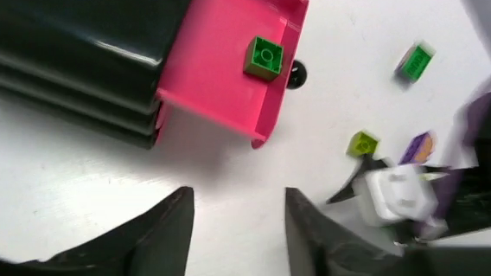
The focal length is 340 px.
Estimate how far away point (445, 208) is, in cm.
30.6
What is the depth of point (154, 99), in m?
0.275
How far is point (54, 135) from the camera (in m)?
0.395
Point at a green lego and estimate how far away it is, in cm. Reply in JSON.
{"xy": [263, 55], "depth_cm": 33.9}
